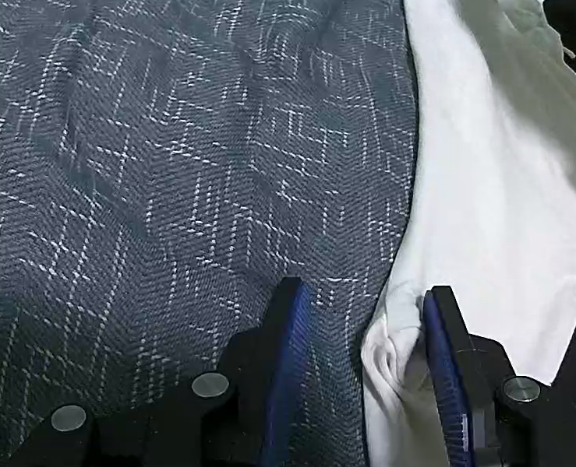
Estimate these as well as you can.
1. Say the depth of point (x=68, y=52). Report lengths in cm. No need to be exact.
12 cm
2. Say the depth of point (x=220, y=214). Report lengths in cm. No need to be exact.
12 cm
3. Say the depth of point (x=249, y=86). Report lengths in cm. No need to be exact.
14 cm
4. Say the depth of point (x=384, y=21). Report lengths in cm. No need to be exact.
18 cm
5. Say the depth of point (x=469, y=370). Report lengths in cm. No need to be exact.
9 cm
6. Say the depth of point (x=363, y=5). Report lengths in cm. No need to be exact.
18 cm
